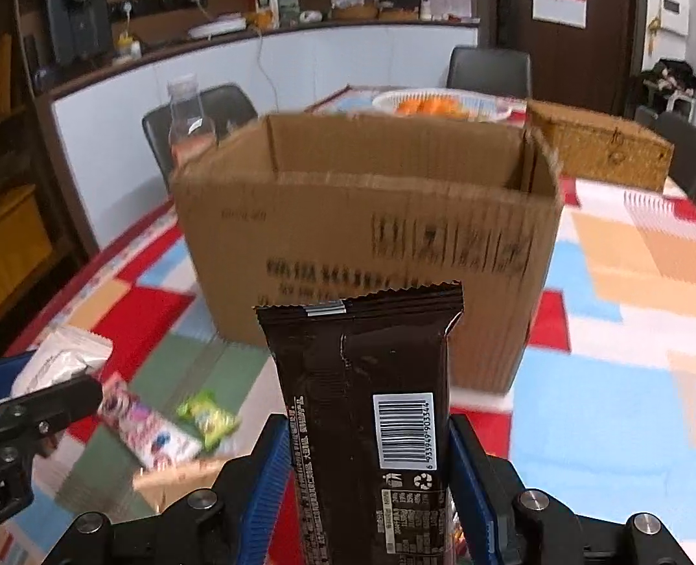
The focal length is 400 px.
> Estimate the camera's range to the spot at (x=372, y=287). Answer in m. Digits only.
0.230
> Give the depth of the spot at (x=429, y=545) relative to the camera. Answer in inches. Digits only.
3.4
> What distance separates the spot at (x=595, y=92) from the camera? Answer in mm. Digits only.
1939
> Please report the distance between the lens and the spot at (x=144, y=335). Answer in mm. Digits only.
340
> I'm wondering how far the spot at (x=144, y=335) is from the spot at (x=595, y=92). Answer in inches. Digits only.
104.6
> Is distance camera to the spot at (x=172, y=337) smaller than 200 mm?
no
